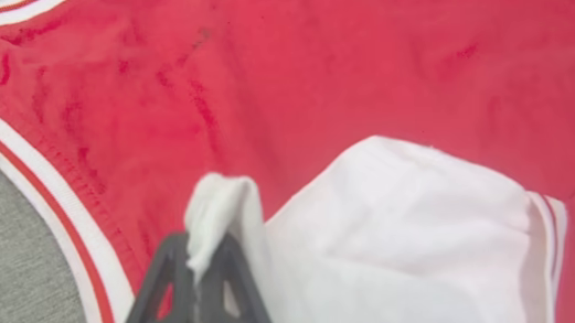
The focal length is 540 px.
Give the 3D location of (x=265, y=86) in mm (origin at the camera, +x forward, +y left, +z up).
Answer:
(236, 10, 32)

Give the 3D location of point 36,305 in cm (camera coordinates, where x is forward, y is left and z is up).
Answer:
(16.3, 8.1, -4.7)

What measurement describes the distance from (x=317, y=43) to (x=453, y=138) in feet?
0.249

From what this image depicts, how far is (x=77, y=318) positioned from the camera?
0.162m

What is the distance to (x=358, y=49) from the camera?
0.853 feet

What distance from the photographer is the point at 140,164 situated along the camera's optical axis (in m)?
0.196

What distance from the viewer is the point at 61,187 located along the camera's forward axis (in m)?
0.187

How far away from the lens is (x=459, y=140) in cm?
23.1

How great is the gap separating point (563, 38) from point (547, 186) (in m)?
0.101

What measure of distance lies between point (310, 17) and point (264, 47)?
33 mm

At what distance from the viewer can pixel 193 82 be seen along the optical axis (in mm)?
230

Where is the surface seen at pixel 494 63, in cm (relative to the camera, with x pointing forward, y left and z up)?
(26.5, -9.5, 4.5)

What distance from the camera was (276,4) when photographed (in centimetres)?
27.7

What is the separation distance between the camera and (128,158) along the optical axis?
197 millimetres

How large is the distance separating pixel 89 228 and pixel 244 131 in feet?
0.229

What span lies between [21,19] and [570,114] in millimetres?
247

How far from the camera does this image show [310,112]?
22.9cm
